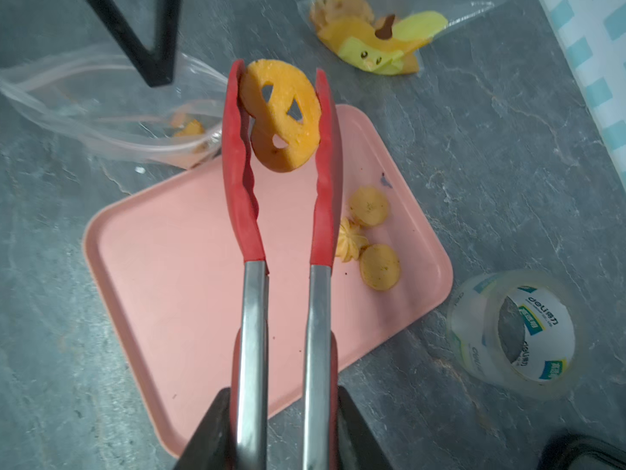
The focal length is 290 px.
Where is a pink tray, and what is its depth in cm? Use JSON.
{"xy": [163, 254], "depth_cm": 26.9}
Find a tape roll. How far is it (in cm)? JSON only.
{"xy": [546, 369], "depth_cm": 26.1}
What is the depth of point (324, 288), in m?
0.080
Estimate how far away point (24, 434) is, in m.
0.232
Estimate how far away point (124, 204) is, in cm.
26.7
